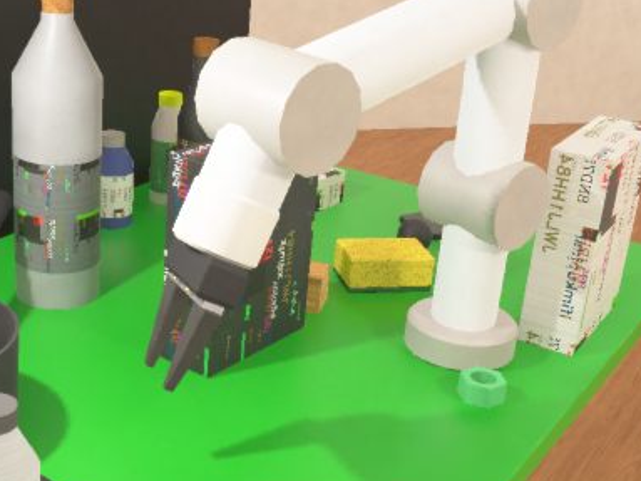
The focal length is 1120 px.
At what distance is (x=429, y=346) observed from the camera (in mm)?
1093

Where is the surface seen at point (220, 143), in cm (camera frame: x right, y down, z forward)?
(-7.3, -7.0, 81.3)

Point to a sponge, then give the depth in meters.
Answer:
(382, 265), 1.238 meters

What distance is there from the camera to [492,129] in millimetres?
1024

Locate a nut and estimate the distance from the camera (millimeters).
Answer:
(482,387), 1025 millimeters

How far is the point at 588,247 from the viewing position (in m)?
1.11

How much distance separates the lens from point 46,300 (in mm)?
1130

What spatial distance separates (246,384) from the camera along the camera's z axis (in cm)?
102.8

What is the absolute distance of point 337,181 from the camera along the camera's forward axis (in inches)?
58.78

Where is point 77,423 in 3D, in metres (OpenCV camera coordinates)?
(-0.206, 0.155, 0.938)

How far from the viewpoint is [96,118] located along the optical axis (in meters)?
1.09

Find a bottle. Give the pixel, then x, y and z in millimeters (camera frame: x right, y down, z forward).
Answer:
[163, 143], at (-200, -123, 1419)

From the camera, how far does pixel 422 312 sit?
44.45 inches
